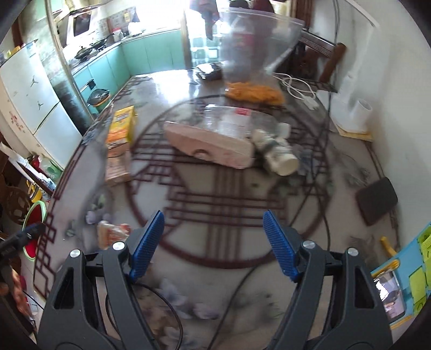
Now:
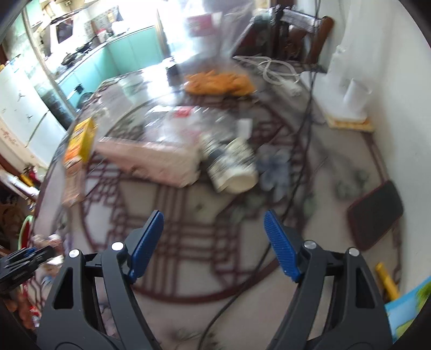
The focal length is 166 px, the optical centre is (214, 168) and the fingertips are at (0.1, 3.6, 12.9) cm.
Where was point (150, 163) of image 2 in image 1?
[218, 146]
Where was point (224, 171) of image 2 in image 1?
[279, 157]
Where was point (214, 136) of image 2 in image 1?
[266, 132]
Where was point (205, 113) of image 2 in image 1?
[257, 114]
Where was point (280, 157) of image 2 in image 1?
[307, 154]
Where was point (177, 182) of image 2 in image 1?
[237, 166]
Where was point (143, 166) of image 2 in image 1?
[210, 149]
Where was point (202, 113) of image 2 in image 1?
[254, 114]
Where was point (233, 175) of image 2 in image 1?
[286, 159]
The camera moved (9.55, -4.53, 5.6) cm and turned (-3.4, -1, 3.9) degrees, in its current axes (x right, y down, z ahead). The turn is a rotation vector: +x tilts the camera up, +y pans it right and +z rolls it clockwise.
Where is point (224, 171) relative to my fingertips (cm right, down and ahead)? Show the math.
Same point in image 1: (279, 157)
Lens distortion: too large to triangulate
Depth by eye: about 19.7 cm
Right of the camera = (x - centre x) * depth / focal length = (224 - 214) * 19.7 / 166 = 1.2 cm
Down from the camera = (y - centre y) * depth / focal length = (171 - 168) * 19.7 / 166 = 0.4 cm
From the fingertips = (right, down, depth) - fingertips = (1.2, 0.4, 19.7) - (0.1, 3.6, 12.9) = (1.1, -3.2, 6.8) cm
Would the fingertips close on that exact spot? no
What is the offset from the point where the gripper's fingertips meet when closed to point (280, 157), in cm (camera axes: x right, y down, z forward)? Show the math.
Same point in image 1: (307, 154)
Lens distortion: too large to triangulate
Depth by eye: about 25.0 cm
Right of the camera: about 10.4 cm
Down from the camera: about -1.7 cm
From the fingertips = (right, down, depth) - fingertips = (10.4, -1.7, 25.0) - (0.1, 3.6, 12.9) = (10.3, -5.3, 12.1) cm
Would the fingertips close on that exact spot? no
